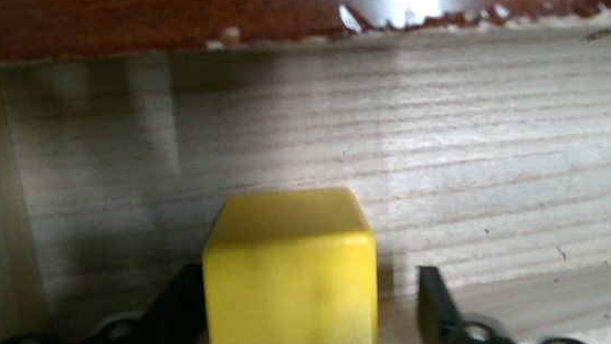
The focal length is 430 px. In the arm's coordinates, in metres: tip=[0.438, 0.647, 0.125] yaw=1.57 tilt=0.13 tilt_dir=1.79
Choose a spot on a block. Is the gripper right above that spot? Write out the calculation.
Block: at (288, 291)
Going straight down, the gripper lands at: (316, 282)
Error right in the image: about -0.010 m
Error up in the image: about 0.016 m (as if seen from straight overhead; perspective puts the point's pixel below the landing spot)
Image right, in the arm's axes = (cos(yaw), sin(yaw)) = (cos(1.57), sin(1.57)) = (0.001, 1.000)
Image up, in the arm's axes = (-sin(yaw), cos(yaw)) = (-1.000, 0.001)
Move = error right * image right + error up * image up = -0.010 * (0.001, 1.000) + 0.016 * (-1.000, 0.001) = (-0.016, -0.010) m
Target = tip + move = (0.438, 0.647) + (-0.016, -0.010) = (0.422, 0.637) m
Distance to move = sqrt((-0.016)^2 + (-0.010)^2) = 0.019 m
Lined up (within 0.02 m)? 0.019 < 0.02, so yes
